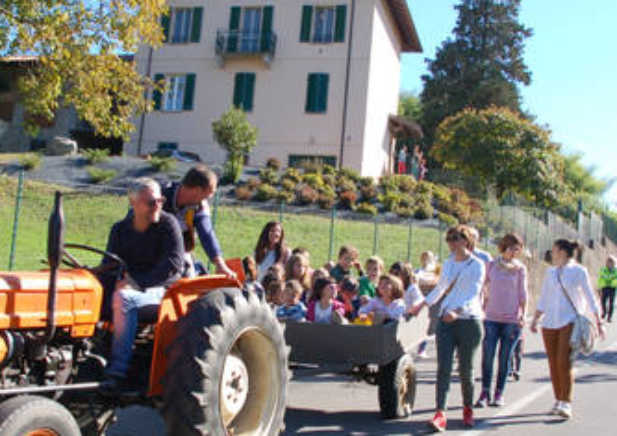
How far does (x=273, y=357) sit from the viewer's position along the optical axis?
5997 millimetres

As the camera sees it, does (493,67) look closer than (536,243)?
No

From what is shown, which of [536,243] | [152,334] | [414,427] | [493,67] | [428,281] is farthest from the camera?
[493,67]

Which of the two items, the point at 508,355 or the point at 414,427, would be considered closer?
the point at 414,427

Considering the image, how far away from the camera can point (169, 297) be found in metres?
5.41

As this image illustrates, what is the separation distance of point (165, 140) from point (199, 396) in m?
36.0

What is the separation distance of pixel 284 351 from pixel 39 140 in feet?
125

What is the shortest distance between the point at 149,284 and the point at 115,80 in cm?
2141

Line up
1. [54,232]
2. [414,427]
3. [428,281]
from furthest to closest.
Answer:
[428,281] > [414,427] > [54,232]

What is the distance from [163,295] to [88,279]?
0.59m

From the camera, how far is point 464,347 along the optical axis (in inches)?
304

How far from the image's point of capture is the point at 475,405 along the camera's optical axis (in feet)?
29.8

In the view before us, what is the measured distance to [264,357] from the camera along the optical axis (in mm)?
5959

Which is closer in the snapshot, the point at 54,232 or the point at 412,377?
the point at 54,232

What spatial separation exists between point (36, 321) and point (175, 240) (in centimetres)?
129

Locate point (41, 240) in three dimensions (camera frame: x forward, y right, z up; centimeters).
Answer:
(1762, -594, -49)

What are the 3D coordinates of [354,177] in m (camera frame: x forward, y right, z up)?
(32.47, 1.85, 1.63)

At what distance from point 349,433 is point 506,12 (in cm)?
5379

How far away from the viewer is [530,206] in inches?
1313

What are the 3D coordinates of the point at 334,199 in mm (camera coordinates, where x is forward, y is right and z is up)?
(27791, 883, 635)

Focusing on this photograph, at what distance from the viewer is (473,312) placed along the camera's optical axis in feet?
25.4

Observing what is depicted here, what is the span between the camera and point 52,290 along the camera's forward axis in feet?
14.0

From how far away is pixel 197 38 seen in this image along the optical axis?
4058 cm
